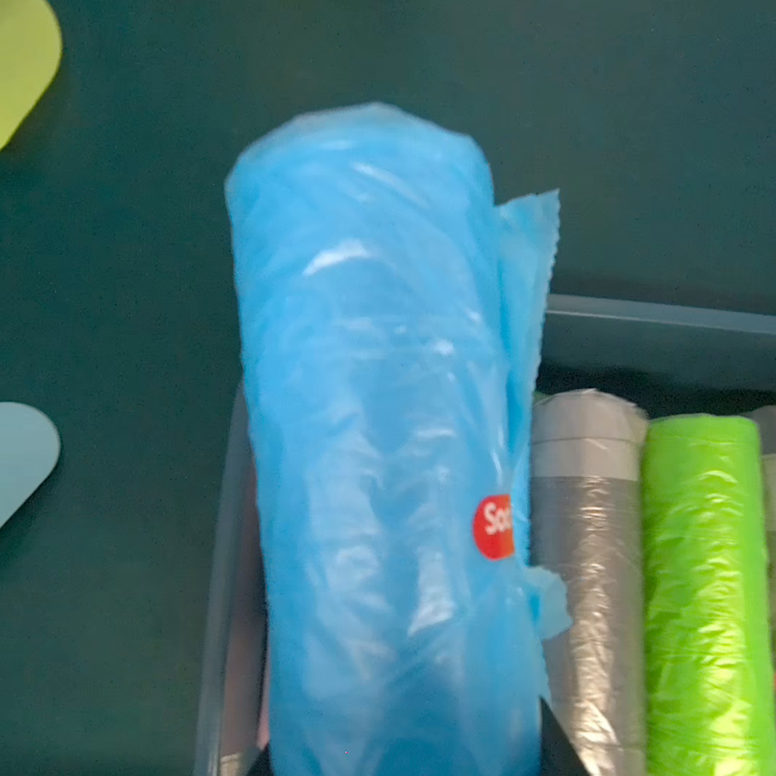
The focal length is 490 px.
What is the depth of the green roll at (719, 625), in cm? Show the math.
Real size ≈ 4.2 cm
Edge pixels: (645, 627), (768, 625)
Size in the image = √((768 - 645)² + (627 - 625)²) = 123 px
Depth = focal length × real size / size in the image = 490 × 4.2 / 123 = 16.7 cm
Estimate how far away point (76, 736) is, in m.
0.215
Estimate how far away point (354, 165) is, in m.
0.066
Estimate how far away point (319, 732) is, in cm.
6.1
